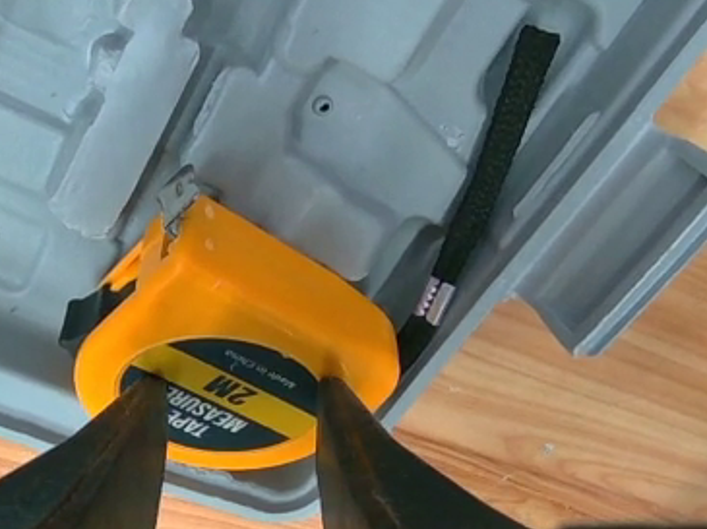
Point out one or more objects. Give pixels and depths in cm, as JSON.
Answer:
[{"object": "tape measure", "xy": [241, 334], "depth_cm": 13.7}]

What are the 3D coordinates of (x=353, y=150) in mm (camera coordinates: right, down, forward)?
(0, -22, 149)

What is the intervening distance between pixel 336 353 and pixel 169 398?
0.115 feet

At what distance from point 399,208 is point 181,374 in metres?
0.056

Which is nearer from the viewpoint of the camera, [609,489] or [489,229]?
[489,229]

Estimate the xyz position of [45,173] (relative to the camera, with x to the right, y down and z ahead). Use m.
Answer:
(-0.060, -0.018, 0.142)

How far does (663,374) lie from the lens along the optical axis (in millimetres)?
210

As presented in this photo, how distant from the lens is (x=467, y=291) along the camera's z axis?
15.9 centimetres

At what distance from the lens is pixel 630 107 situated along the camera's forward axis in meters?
0.143

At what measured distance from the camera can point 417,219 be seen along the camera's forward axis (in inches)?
6.32

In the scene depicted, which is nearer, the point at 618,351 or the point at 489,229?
the point at 489,229

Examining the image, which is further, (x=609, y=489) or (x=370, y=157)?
(x=609, y=489)

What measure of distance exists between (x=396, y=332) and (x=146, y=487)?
0.066 metres

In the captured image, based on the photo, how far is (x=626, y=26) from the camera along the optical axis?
144mm

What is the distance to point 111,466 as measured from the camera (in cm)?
9.4

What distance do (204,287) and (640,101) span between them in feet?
0.279

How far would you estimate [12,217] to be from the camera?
147mm

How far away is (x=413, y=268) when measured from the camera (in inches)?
6.46
